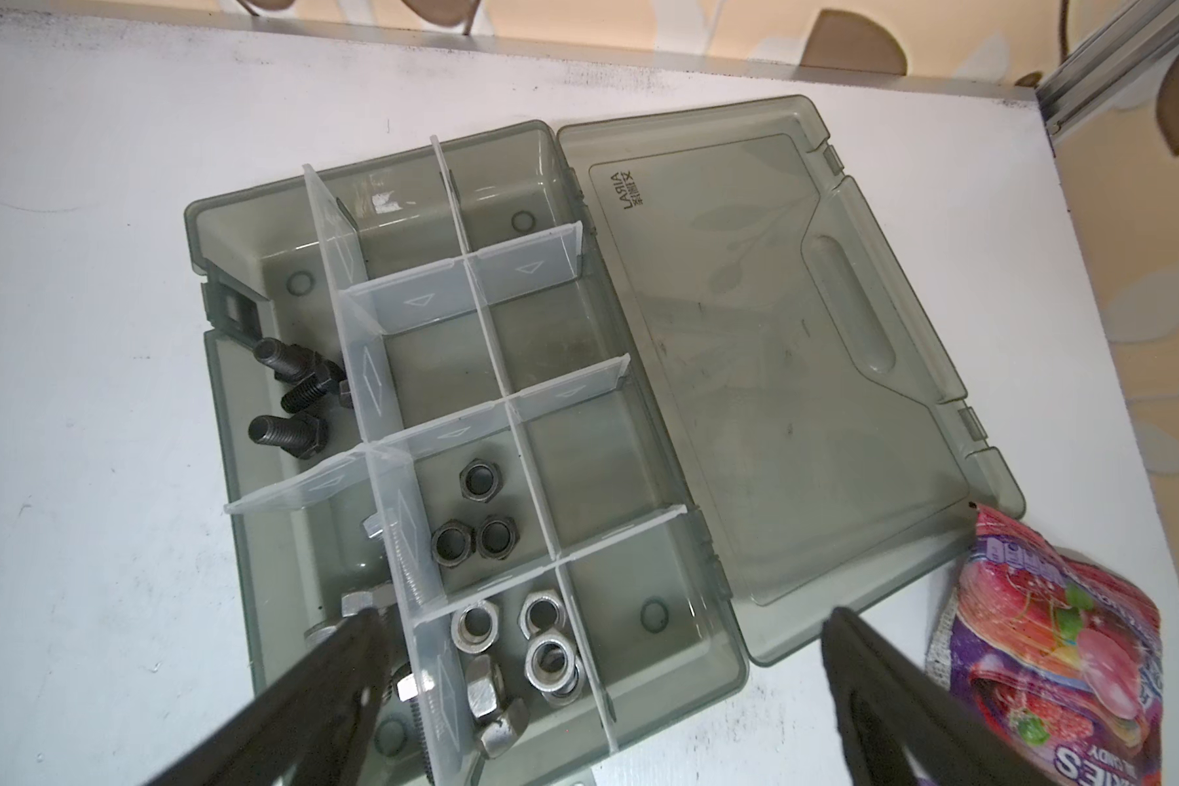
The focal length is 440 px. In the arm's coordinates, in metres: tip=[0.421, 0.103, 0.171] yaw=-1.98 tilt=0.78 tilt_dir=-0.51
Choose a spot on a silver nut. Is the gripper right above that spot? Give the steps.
Silver nut: at (501, 732)
Where the gripper would land: (575, 572)
Gap right in the image ≈ -0.034 m
Gap up in the image ≈ -0.062 m
Image right, in the arm's axes = (cos(yaw), sin(yaw)) = (cos(-1.98), sin(-1.98)) = (-0.398, -0.917)
Image up, in the arm's axes = (-sin(yaw), cos(yaw)) = (0.917, -0.398)
Move = gap right × image right + gap up × image up = -0.034 × (-0.398, -0.917) + (-0.062) × (0.917, -0.398) = (-0.043, 0.056) m
Goal = tip + move = (0.421, 0.103) + (-0.043, 0.056) = (0.378, 0.159) m
Length of the move = √((-0.043)² + 0.056²) = 0.071 m
Lined up (within 0.02 m)? 0.071 ≥ 0.02, so no
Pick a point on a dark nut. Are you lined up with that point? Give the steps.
Dark nut: at (453, 536)
Where the gripper would land: (575, 572)
Gap right in the image ≈ -0.067 m
Gap up in the image ≈ 0.018 m
Image right, in the arm's axes = (cos(yaw), sin(yaw)) = (cos(-1.98), sin(-1.98)) = (-0.398, -0.917)
Image up, in the arm's axes = (-sin(yaw), cos(yaw)) = (0.917, -0.398)
Move = gap right × image right + gap up × image up = -0.067 × (-0.398, -0.917) + 0.018 × (0.917, -0.398) = (0.043, 0.054) m
Goal = tip + move = (0.421, 0.103) + (0.043, 0.054) = (0.464, 0.157) m
Length of the move = √(0.043² + 0.054²) = 0.069 m
Lined up (within 0.02 m)? 0.069 ≥ 0.02, so no
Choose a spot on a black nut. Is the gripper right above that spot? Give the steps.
Black nut: at (479, 476)
Where the gripper would land: (575, 572)
Gap right in the image ≈ -0.055 m
Gap up in the image ≈ 0.048 m
Image right, in the arm's axes = (cos(yaw), sin(yaw)) = (cos(-1.98), sin(-1.98)) = (-0.398, -0.917)
Image up, in the arm's axes = (-sin(yaw), cos(yaw)) = (0.917, -0.398)
Move = gap right × image right + gap up × image up = -0.055 × (-0.398, -0.917) + 0.048 × (0.917, -0.398) = (0.066, 0.031) m
Goal = tip + move = (0.421, 0.103) + (0.066, 0.031) = (0.487, 0.134) m
Length of the move = √(0.066² + 0.031²) = 0.073 m
Lined up (within 0.02 m)? 0.073 ≥ 0.02, so no
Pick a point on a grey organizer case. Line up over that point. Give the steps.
Grey organizer case: at (619, 306)
Where the gripper would land: (575, 572)
Gap right in the image ≈ 0.021 m
Gap up in the image ≈ 0.128 m
Image right, in the arm's axes = (cos(yaw), sin(yaw)) = (cos(-1.98), sin(-1.98)) = (-0.398, -0.917)
Image up, in the arm's axes = (-sin(yaw), cos(yaw)) = (0.917, -0.398)
Move = gap right × image right + gap up × image up = 0.021 × (-0.398, -0.917) + 0.128 × (0.917, -0.398) = (0.109, -0.070) m
Goal = tip + move = (0.421, 0.103) + (0.109, -0.070) = (0.530, 0.033) m
Length of the move = √(0.109² + (-0.070)²) = 0.130 m
Lined up already (within 0.02 m)? 0.130 ≥ 0.02, so no
